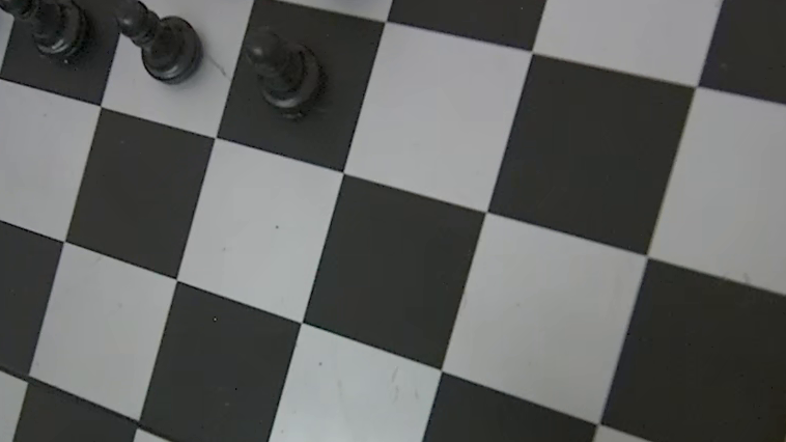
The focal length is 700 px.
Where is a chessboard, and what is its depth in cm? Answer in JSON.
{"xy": [179, 386], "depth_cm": 17.9}
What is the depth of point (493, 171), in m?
0.161
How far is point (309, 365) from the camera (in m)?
0.170
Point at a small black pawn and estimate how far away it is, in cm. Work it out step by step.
Pixel: (173, 49)
Opposite edges: (137, 0), (187, 76)
Apparent size = sqrt((187 - 137)^2 + (76 - 0)^2) = 91 px
Real size: about 2.1 cm
Distance = focal length * real size / apparent size = 700 * 2.1 / 91 = 16.2 cm
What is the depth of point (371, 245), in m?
0.167
